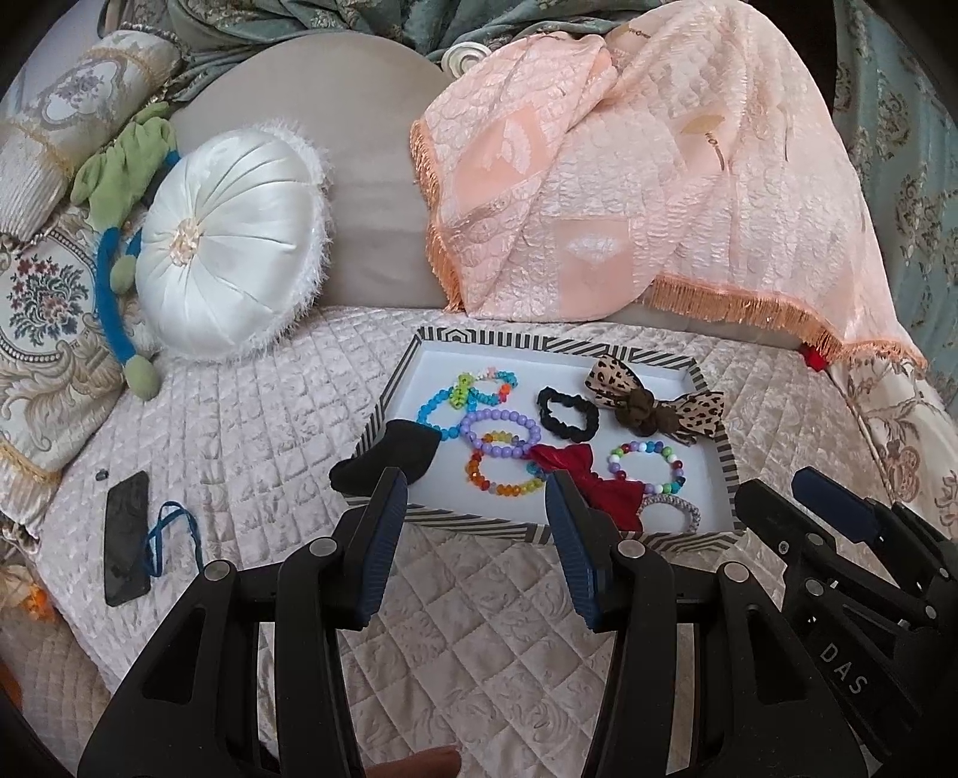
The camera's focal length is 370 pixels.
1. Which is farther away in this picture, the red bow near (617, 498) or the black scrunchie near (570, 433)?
black scrunchie
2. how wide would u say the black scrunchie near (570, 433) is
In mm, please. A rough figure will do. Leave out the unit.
60
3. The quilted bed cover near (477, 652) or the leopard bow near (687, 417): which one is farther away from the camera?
leopard bow
